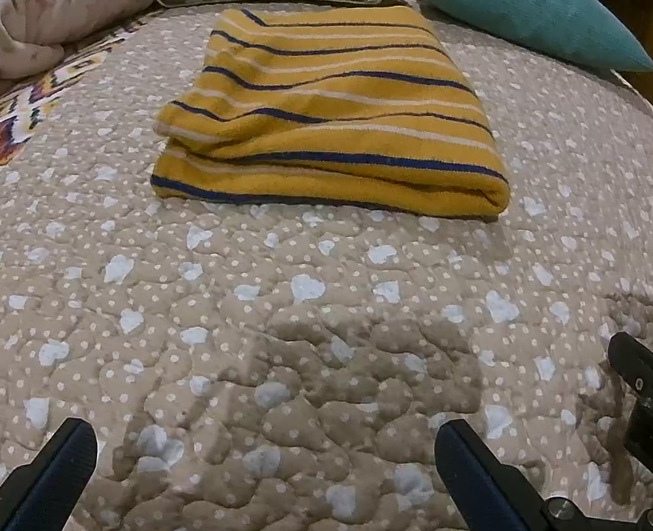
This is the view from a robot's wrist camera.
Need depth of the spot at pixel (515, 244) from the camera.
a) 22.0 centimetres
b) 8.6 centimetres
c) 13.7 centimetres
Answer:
a)
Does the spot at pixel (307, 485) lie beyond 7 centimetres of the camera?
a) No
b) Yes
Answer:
b)
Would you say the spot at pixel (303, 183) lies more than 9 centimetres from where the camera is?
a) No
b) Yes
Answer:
b)
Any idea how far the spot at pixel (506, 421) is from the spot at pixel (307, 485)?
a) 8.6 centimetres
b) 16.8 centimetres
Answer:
a)
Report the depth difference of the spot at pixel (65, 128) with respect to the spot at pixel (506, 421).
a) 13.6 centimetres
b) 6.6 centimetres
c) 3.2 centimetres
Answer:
a)
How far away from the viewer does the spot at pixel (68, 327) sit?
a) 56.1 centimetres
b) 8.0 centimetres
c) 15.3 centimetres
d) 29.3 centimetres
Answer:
c)
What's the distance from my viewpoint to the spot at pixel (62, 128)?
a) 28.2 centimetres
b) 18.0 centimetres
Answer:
a)
